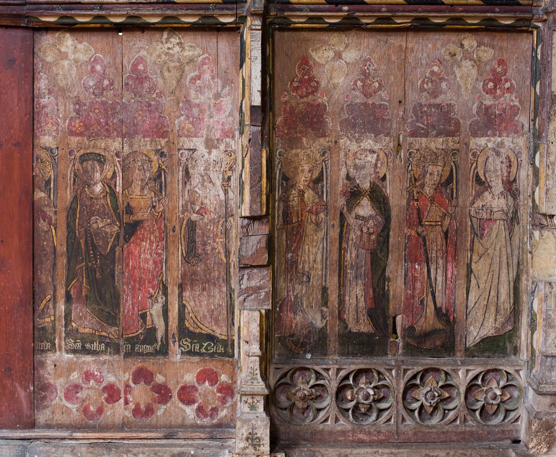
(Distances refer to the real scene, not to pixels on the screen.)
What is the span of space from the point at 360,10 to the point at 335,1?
185mm

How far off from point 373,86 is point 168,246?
1881mm

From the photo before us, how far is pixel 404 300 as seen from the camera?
3.96 metres

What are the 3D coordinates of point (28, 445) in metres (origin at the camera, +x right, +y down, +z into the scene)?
(-1.78, 1.55, 3.88)

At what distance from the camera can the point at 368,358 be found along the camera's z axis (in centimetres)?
396

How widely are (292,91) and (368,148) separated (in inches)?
26.9

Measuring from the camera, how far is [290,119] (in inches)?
153

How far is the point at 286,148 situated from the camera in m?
3.90

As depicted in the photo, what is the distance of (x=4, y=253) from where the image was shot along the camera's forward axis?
392 cm

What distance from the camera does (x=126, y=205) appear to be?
3.94 metres

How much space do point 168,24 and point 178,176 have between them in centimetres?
107

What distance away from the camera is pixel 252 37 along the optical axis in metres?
3.66

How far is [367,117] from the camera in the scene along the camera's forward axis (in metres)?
3.90

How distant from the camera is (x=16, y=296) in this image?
3938 millimetres

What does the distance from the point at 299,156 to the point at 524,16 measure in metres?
1.83

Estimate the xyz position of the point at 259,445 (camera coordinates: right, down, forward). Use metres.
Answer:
(-0.13, 1.50, 3.75)

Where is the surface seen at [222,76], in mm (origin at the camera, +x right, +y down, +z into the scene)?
(-400, -1095, 3904)

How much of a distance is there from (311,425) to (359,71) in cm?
258
